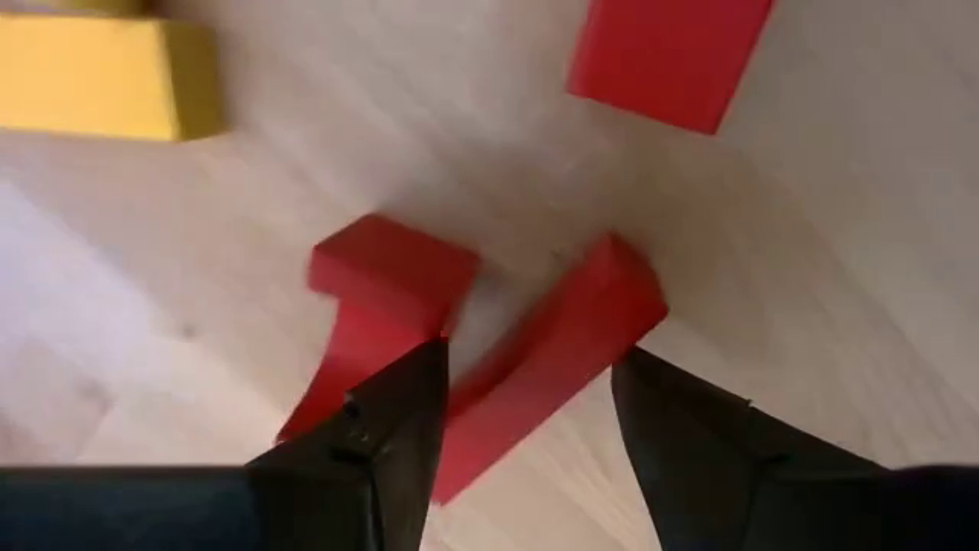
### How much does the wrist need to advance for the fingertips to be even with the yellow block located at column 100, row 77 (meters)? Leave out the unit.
0.017

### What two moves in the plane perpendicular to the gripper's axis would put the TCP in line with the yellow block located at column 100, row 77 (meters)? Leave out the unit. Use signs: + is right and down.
-0.095, -0.060

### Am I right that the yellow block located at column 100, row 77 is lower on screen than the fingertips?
no

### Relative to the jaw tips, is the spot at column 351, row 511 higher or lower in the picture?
lower

